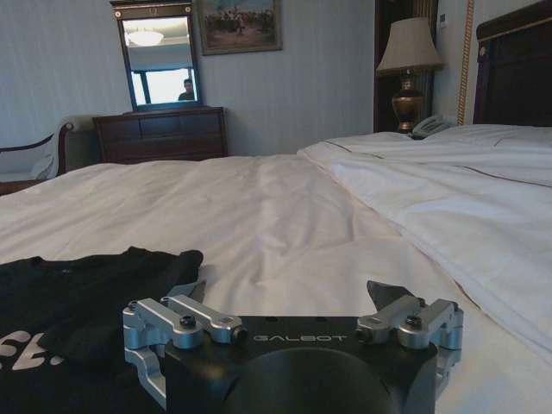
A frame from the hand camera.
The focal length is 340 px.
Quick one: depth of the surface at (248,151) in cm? 364 cm
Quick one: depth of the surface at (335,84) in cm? 351 cm
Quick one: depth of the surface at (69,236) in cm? 68 cm
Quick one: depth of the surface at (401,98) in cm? 231 cm
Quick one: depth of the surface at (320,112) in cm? 358 cm
